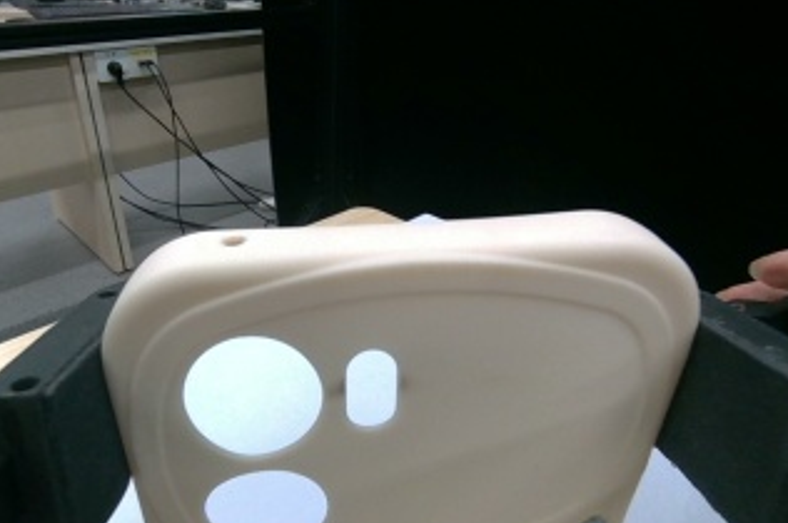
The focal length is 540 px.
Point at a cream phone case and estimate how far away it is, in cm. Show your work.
Position in the image: (467, 337)
Edge pixels: (111, 395), (675, 384)
Size in the image = √((675 - 111)² + (395 - 384)²) = 564 px
Real size ≈ 8.3 cm
Depth = focal length · real size / size in the image = 540 · 8.3 / 564 = 7.9 cm
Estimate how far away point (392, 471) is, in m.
0.082
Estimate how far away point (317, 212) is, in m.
1.538
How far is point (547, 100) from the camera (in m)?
1.001
